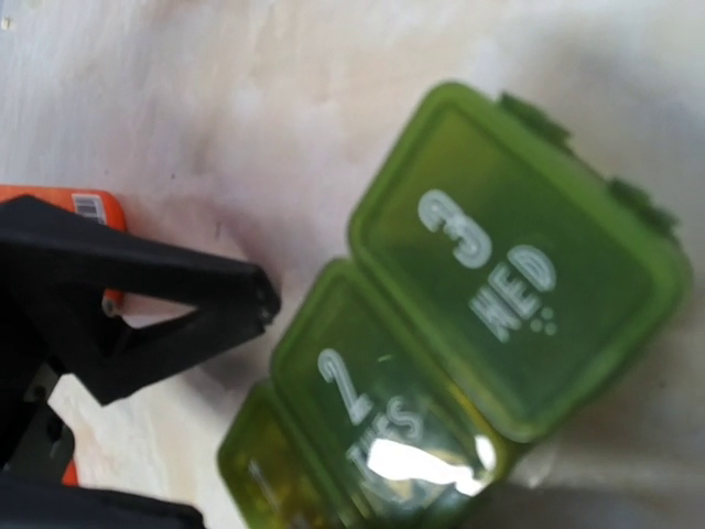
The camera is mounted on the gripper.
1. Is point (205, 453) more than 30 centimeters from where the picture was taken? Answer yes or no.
No.
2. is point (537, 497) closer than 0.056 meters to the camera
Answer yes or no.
No.
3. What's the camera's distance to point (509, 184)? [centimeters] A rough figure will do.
6 centimeters.
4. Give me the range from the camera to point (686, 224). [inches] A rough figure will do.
3 inches.
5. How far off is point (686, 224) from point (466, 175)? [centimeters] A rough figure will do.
3 centimeters.
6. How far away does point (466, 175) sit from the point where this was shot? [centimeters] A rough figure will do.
7 centimeters.
